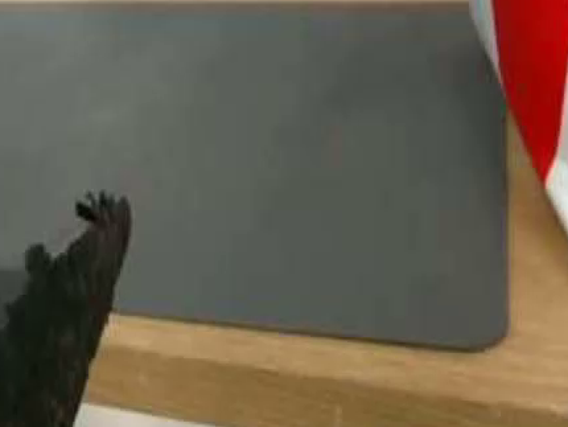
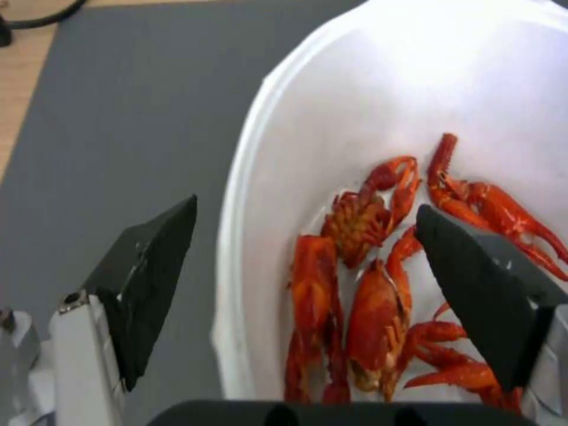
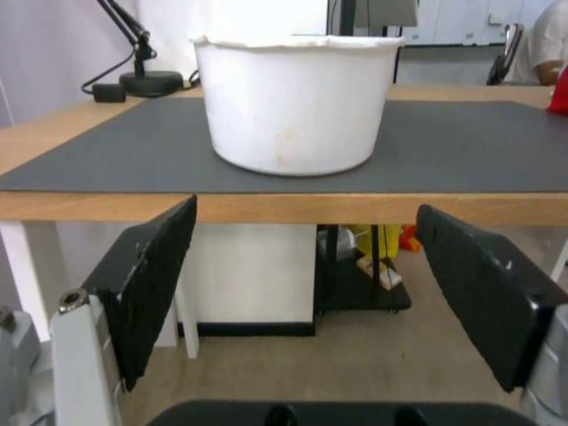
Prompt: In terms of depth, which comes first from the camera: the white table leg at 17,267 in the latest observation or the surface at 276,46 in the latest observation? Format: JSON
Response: {"value": "surface at 276,46 in the latest observation"}

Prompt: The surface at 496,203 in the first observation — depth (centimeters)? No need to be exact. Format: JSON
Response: {"value_cm": 25}

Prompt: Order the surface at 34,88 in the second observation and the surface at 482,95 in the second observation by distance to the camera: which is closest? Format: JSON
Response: {"value": "surface at 482,95 in the second observation"}

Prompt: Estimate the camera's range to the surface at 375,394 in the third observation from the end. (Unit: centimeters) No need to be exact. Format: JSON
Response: {"value_cm": 18}

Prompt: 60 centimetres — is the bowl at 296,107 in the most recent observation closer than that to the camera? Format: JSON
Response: {"value": true}

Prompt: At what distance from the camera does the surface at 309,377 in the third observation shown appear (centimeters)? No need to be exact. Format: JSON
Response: {"value_cm": 108}

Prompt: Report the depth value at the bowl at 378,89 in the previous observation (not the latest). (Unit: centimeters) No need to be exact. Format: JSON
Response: {"value_cm": 18}

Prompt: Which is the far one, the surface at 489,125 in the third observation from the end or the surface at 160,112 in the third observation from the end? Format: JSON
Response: {"value": "surface at 160,112 in the third observation from the end"}

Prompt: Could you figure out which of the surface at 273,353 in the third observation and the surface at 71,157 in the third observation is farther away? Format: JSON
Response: {"value": "surface at 273,353 in the third observation"}

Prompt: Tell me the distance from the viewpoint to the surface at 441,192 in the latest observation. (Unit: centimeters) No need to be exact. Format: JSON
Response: {"value_cm": 28}

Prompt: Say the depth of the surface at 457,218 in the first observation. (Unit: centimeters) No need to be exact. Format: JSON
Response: {"value_cm": 25}

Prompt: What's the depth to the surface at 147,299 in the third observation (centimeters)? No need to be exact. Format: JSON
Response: {"value_cm": 9}

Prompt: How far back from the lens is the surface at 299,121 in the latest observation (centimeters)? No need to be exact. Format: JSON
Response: {"value_cm": 26}

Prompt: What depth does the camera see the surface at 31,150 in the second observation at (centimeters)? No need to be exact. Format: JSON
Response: {"value_cm": 23}

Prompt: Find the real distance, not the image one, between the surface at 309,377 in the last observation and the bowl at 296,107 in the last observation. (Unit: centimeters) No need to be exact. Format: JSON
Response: {"value_cm": 98}

